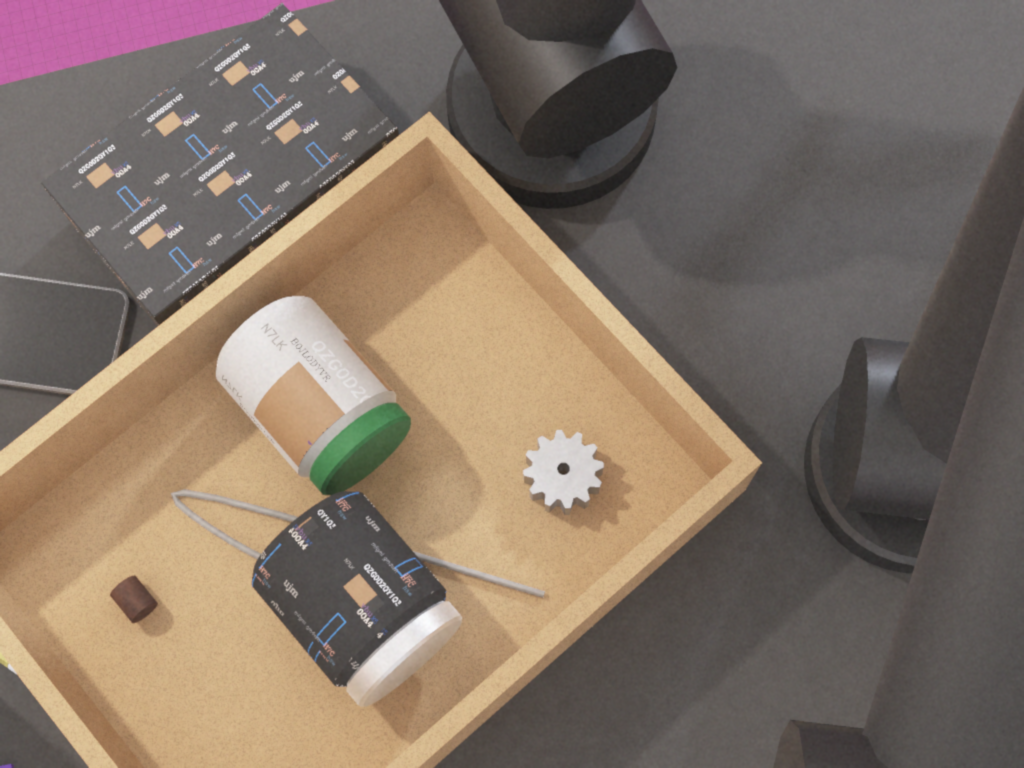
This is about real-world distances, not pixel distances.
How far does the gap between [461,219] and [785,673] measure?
1.174 ft

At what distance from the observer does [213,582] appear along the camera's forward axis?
0.967 metres

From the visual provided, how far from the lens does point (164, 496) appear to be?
98.3 cm

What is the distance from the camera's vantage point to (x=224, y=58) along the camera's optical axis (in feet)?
3.275

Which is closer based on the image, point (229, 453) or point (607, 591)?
point (607, 591)

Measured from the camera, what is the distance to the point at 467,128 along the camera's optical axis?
1.016 m

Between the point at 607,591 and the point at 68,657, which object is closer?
the point at 607,591

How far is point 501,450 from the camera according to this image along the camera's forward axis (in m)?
0.988

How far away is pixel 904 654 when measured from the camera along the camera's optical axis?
0.547m

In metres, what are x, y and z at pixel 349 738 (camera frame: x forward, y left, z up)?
(0.939, 0.098, -0.213)

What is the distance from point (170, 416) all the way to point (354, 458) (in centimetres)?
14.6

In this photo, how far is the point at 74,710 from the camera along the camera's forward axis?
2.880ft

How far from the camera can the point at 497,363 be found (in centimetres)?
100.4

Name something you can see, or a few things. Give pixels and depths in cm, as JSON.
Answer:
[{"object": "cylinder", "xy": [133, 599], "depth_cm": 94.5}]

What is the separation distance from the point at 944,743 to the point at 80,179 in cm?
66.0

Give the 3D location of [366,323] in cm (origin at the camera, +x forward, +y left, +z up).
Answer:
(101.3, 9.4, 3.9)

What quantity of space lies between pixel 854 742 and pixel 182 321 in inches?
20.72
